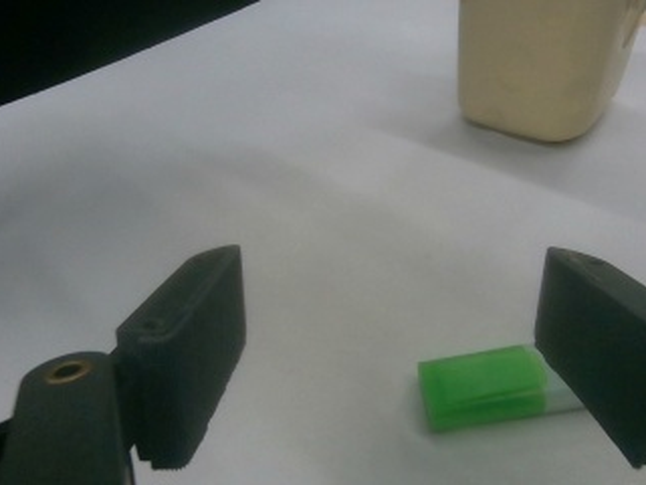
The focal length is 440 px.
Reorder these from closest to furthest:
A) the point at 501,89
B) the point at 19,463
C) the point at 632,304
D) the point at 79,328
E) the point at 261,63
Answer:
the point at 19,463 → the point at 632,304 → the point at 79,328 → the point at 501,89 → the point at 261,63

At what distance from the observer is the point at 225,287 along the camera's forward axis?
89 mm

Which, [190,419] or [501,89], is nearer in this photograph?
[190,419]

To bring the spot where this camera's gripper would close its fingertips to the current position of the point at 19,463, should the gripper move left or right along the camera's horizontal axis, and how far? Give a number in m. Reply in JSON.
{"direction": "left", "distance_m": 0.049}

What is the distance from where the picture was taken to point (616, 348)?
0.237ft

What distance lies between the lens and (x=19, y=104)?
42.5 centimetres

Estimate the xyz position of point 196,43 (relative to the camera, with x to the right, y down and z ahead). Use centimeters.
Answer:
(-13.5, -21.4, 47.9)

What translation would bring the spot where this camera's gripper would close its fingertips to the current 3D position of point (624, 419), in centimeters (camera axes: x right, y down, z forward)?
(3.5, 2.3, -4.1)

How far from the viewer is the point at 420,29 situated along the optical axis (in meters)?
0.42

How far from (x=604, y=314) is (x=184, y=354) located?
0.07 metres

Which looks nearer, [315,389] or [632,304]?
[632,304]

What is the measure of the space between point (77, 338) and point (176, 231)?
0.248ft

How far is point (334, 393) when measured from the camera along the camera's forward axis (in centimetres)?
17.1

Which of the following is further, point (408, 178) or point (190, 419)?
point (408, 178)

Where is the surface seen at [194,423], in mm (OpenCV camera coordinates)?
(-21, 30, 73)

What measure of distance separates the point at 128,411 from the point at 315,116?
0.945 ft

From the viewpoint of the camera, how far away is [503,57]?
233 mm

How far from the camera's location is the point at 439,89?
32.7cm

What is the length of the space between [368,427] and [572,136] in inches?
7.87

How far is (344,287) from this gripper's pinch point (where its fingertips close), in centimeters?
9.7

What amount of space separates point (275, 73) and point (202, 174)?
0.15m

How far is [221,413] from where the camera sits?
0.17 meters

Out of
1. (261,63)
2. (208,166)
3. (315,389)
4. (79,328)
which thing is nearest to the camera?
(315,389)

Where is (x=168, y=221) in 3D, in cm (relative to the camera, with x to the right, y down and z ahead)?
(-9.1, -1.3, 26.6)

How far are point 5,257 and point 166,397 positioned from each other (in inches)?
10.10

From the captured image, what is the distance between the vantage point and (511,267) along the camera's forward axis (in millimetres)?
198

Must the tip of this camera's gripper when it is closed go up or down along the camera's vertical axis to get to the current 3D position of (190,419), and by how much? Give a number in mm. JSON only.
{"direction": "down", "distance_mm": 22}
